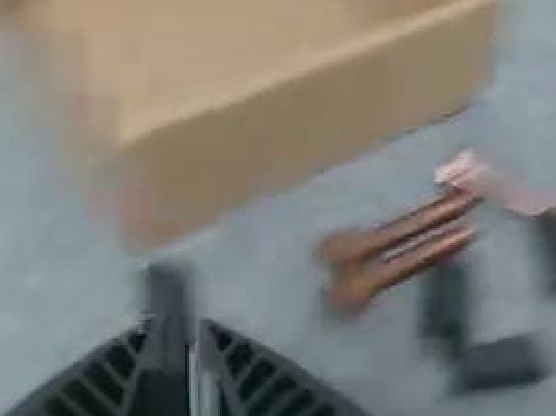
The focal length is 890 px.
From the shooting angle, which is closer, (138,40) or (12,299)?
(12,299)

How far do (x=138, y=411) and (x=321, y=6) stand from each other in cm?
38.4

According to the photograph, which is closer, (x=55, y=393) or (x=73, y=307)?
(x=55, y=393)

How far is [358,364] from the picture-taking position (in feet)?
1.07

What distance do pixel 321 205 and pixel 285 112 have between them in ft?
0.18

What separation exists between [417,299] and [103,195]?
131mm

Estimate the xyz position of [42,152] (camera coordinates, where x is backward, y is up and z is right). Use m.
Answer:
(-0.387, 0.025, -0.104)

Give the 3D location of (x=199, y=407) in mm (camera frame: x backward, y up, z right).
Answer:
(-117, -26, -10)

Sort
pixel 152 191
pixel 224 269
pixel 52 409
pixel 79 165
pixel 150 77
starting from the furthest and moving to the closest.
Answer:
pixel 150 77, pixel 79 165, pixel 224 269, pixel 152 191, pixel 52 409

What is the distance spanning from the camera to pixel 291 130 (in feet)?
1.14

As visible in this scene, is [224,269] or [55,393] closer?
[55,393]

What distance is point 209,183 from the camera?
1.108 feet

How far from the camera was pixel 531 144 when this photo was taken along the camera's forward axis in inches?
16.37

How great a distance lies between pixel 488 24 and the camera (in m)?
0.39

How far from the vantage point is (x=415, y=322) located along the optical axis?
340 mm

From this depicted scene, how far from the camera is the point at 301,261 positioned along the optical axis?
1.167ft

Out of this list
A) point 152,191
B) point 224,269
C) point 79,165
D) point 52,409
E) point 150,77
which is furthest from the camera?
point 150,77

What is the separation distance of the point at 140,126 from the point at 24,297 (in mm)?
84

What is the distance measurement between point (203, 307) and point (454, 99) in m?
0.16

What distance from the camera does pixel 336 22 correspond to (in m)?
0.46

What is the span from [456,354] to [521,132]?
0.14m

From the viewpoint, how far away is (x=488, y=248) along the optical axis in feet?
1.21

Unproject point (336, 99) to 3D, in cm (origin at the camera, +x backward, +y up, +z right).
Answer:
(-35.2, 4.3, 2.3)
